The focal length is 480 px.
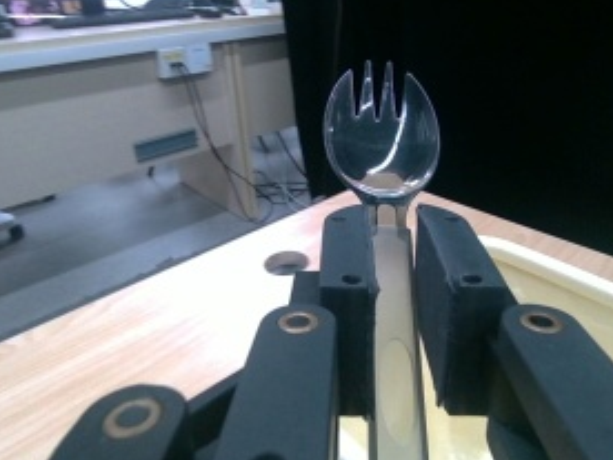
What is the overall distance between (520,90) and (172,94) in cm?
105.7

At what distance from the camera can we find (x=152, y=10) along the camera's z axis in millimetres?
1731

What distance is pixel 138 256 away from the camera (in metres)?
1.754

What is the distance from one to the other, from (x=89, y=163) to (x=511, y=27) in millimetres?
1248

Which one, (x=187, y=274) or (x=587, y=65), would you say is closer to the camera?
(x=187, y=274)

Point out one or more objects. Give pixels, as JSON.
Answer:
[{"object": "spork", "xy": [383, 141]}]

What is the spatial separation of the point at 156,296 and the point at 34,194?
1.160 meters

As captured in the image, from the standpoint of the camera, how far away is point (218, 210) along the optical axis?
2.054m

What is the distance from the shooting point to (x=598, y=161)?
1016 millimetres

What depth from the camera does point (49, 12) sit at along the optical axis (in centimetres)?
156.1

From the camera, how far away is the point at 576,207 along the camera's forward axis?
1094mm

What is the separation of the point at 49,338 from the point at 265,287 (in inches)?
7.94

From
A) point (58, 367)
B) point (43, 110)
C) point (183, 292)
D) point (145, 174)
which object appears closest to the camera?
point (58, 367)

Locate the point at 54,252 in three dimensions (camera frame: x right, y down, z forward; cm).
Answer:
(-90.9, 8.0, 181.4)

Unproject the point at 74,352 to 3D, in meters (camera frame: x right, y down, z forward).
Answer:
(-0.203, 0.107, 0.441)

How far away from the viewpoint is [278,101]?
71.72 inches

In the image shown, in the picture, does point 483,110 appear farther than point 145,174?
No

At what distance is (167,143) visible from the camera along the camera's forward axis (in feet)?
5.365
